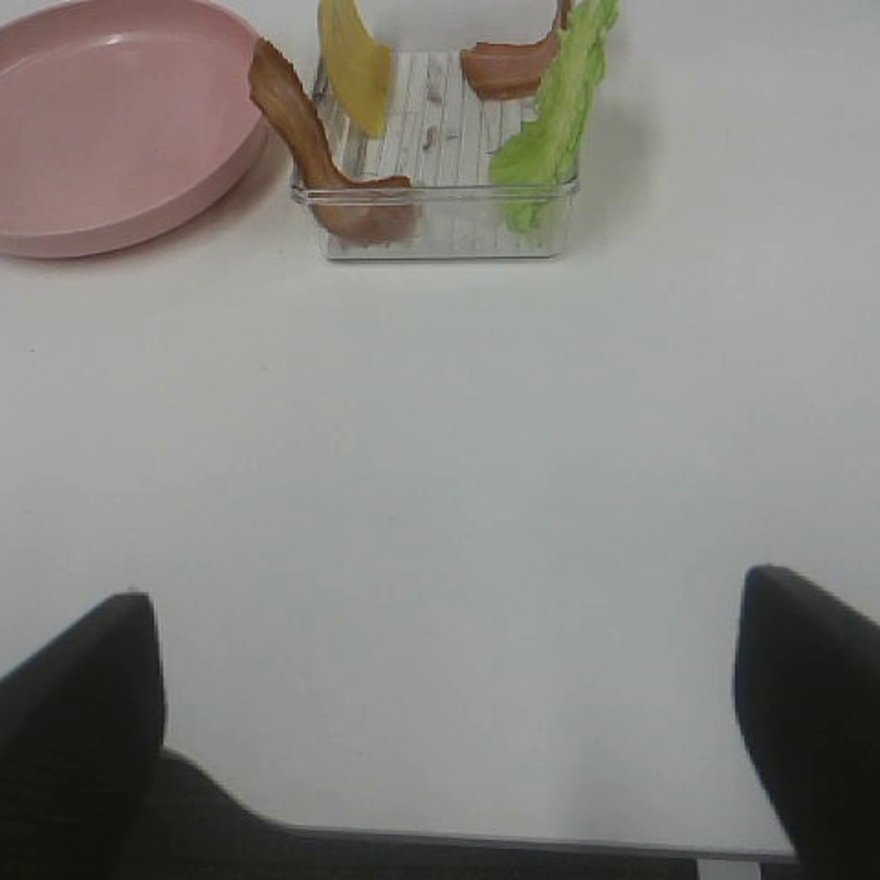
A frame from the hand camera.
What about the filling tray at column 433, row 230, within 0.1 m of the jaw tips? No.
